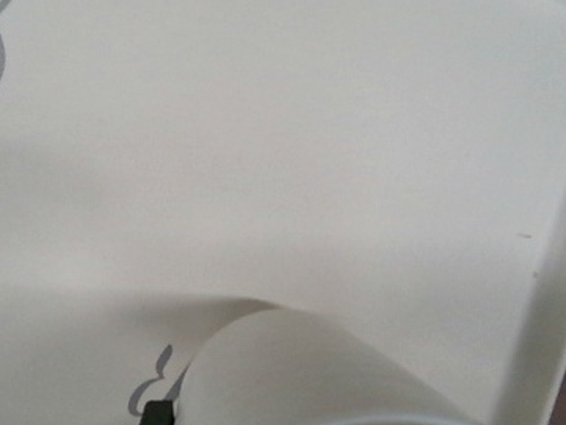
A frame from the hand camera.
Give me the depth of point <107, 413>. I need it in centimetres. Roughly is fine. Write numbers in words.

seventeen centimetres

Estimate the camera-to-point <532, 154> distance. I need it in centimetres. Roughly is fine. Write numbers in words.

twenty centimetres

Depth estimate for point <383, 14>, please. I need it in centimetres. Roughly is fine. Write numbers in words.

nineteen centimetres

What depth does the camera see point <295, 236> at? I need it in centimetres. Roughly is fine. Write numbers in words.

nineteen centimetres

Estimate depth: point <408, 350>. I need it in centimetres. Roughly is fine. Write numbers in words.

twenty centimetres

